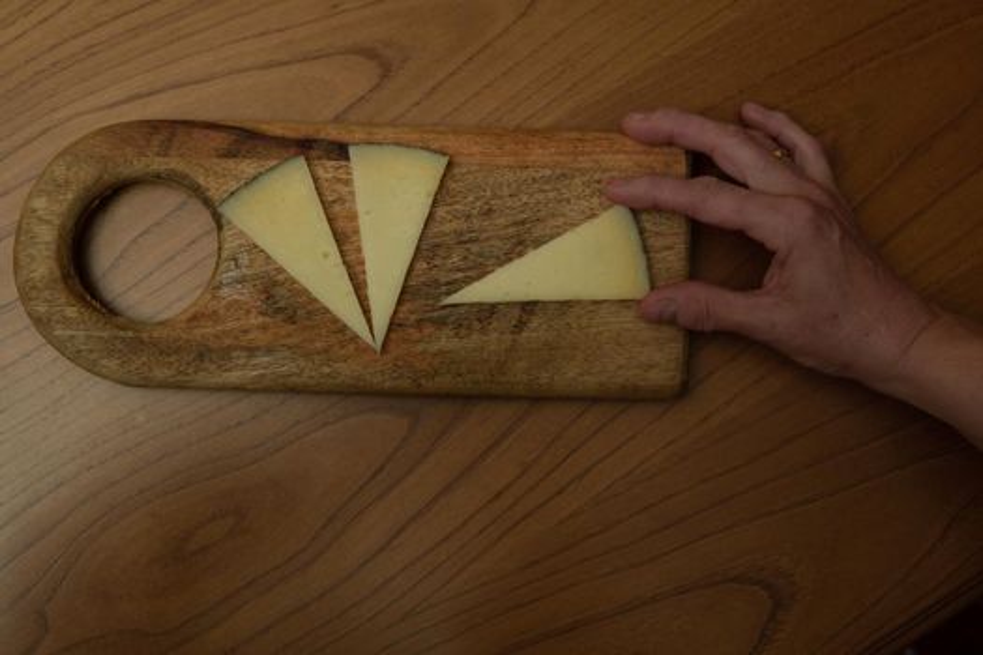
width across the wooden cutting board at (302, 330) (centimetres):
12.3
the triangular cheese wedge at (572, 266) length estimate (centimetres):
9.8
the wooden cutting board at (302, 330) tip-to-tip length (centimetres):
31.6
range to the wooden cutting board at (302, 330) (centimetres):
54.3
